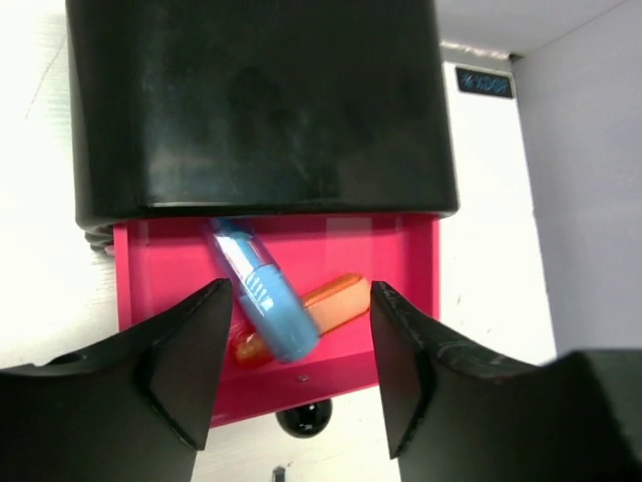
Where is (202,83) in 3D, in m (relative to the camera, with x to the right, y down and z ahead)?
(-0.044, -0.064, 0.155)

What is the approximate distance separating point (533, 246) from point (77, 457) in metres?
0.575

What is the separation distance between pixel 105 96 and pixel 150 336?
10.4 centimetres

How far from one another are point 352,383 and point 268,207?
0.352ft

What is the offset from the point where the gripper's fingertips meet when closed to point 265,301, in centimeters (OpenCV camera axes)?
(-1.8, 1.1, 4.4)

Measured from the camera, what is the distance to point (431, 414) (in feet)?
0.232

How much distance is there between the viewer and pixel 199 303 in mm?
115

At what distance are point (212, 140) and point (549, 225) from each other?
0.549m

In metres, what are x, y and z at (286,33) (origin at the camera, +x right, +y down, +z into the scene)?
(-0.012, -0.093, 0.172)

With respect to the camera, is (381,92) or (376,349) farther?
(381,92)

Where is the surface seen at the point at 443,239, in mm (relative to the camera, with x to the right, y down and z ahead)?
(151, -6, 455)

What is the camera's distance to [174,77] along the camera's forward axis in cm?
15.1

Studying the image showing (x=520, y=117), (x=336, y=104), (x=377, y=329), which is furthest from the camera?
(x=520, y=117)

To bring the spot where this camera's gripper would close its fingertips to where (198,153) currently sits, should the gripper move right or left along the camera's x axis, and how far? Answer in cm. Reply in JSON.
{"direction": "left", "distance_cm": 3.9}

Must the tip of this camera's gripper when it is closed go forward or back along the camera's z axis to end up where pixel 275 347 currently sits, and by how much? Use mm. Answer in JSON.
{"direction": "forward", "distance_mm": 44}

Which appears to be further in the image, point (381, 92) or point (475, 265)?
point (475, 265)

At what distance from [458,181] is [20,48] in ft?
1.439

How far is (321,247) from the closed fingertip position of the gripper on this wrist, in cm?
8.3

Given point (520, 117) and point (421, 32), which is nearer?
point (421, 32)

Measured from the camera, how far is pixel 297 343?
0.195 m

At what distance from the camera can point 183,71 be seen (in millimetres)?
153

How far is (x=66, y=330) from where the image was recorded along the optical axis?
28.0 centimetres

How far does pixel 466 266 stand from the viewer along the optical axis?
18.38 inches

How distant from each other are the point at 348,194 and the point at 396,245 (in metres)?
0.085

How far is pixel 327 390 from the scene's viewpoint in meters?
0.200

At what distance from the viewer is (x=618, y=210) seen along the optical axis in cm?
48.8

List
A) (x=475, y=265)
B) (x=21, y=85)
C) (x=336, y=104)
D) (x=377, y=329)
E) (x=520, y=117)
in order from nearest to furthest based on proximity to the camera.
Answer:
(x=377, y=329)
(x=336, y=104)
(x=21, y=85)
(x=475, y=265)
(x=520, y=117)
